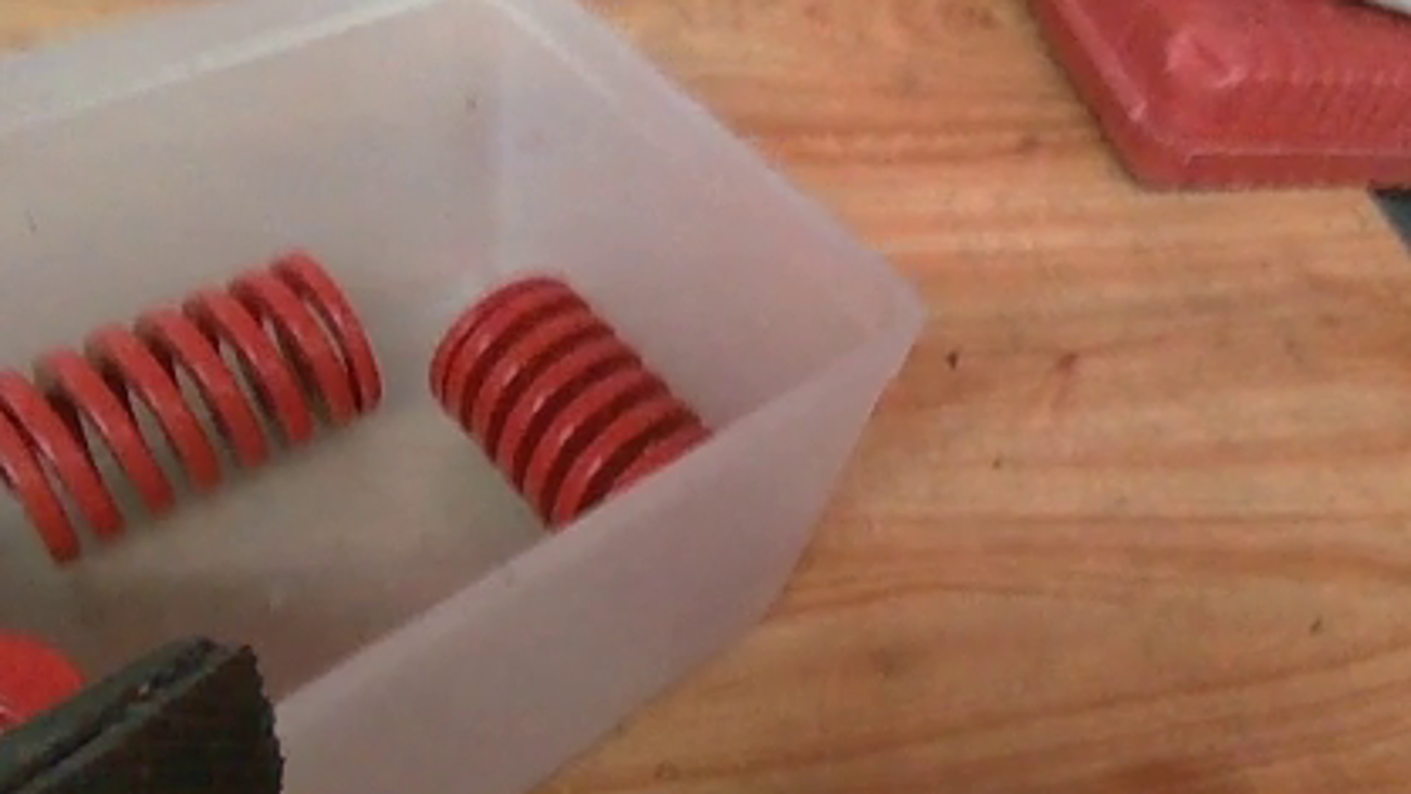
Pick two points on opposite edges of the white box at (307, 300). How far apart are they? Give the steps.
Actual size ≈ 12.3 cm
Opposite edges: (103, 32), (623, 714)
Apparent size = √((623 − 103)² + (714 − 32)²) = 858 px
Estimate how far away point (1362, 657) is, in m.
0.233
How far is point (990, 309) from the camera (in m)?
0.279
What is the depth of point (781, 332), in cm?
18.9
